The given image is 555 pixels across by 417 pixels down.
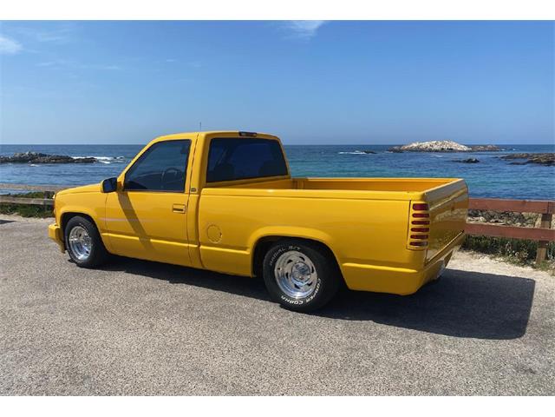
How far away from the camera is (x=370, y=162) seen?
2717 inches

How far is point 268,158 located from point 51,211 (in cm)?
801

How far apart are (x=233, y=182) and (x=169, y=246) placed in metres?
1.08

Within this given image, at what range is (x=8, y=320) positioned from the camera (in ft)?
14.4

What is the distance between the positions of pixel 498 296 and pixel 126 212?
4552 millimetres

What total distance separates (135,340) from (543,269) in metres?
5.39

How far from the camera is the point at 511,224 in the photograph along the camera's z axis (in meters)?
8.68

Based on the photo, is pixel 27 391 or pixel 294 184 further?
pixel 294 184

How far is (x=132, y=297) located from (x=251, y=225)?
1732 mm

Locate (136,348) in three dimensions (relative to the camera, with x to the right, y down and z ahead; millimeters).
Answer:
(-1202, 1194, 3732)

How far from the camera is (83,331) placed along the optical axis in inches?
161

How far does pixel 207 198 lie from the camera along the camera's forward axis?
478 centimetres

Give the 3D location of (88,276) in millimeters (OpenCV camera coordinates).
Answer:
(-2536, 911, 5859)

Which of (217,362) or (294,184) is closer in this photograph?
(217,362)

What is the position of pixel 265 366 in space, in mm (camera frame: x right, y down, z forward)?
(-91, 1225, 3406)

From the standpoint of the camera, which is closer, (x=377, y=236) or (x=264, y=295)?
(x=377, y=236)

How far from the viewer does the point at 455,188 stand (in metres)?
4.62

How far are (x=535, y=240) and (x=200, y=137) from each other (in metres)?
4.94

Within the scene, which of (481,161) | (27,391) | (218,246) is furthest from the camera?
(481,161)

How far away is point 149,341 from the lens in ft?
12.7

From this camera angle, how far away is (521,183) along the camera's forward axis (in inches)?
1435

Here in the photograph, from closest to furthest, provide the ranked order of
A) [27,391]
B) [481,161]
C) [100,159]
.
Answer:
1. [27,391]
2. [481,161]
3. [100,159]

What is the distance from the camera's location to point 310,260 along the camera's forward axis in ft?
14.1
